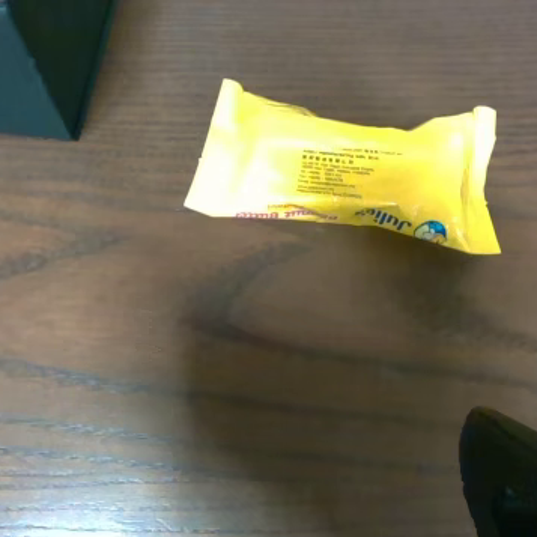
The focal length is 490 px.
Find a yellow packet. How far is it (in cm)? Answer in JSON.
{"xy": [295, 166], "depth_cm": 20.3}
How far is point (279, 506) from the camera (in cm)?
18.1
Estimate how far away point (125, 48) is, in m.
0.253
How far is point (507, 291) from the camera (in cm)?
20.6
